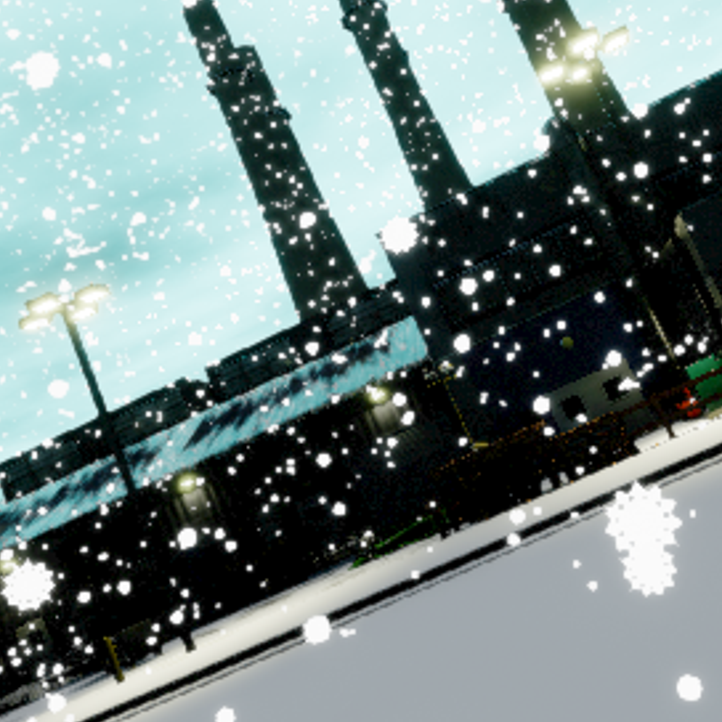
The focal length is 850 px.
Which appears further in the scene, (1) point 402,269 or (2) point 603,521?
(1) point 402,269

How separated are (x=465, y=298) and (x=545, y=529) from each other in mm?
14397

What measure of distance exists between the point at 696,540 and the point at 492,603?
3.17 m

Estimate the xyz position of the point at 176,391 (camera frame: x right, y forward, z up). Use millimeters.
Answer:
(-8822, 43096, -1380)

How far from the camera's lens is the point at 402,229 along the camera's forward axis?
2.14 m

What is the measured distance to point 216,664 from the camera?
17.6 metres

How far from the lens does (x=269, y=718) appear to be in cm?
1126

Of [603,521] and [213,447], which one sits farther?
[213,447]

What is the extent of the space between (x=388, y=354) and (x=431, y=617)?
20968 millimetres

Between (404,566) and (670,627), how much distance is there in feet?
41.2

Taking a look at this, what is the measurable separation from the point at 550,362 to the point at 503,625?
63.1 ft

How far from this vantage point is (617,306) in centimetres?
2813

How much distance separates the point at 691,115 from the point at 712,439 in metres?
15.6

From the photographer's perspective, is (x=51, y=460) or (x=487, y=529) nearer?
(x=487, y=529)

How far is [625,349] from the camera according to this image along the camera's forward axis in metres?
28.0

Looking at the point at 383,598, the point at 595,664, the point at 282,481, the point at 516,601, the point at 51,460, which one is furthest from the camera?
the point at 51,460

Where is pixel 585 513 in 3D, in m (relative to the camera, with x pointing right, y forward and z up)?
(4.33, 15.94, -2.86)

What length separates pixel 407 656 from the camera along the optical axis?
11.0 meters

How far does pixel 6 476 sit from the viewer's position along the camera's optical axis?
4488 centimetres

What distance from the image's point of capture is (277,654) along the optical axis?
16.9m

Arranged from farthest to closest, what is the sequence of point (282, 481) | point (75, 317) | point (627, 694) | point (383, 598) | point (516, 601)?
1. point (282, 481)
2. point (75, 317)
3. point (383, 598)
4. point (516, 601)
5. point (627, 694)

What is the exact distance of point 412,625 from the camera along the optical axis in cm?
1315

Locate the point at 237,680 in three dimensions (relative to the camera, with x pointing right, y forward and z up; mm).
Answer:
(-2101, 15824, -5675)
